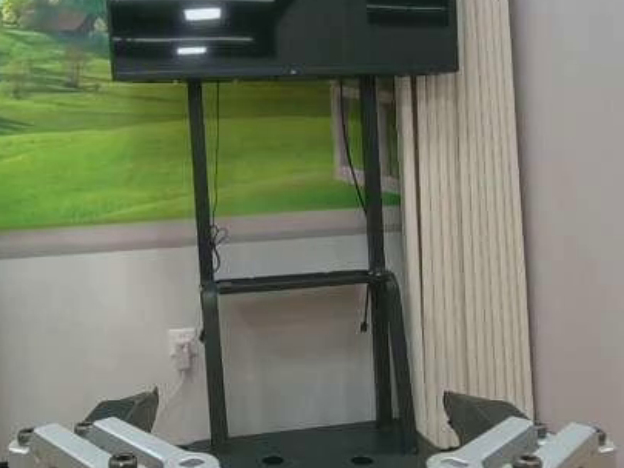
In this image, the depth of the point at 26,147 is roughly 5.7 feet.
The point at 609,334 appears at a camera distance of 5.2 feet.
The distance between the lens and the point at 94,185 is 5.9 feet.
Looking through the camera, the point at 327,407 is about 6.4 feet away.
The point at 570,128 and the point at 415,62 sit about 1.5 feet from each other.
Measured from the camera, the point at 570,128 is 5.5 feet away.
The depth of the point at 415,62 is 5.7 feet.
